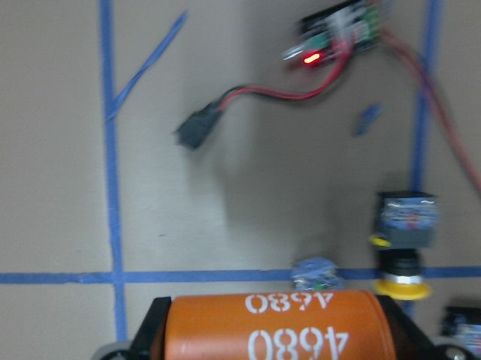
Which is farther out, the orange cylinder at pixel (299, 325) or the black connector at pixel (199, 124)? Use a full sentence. Of the orange cylinder at pixel (299, 325) and the black connector at pixel (199, 124), the camera is farther from the black connector.
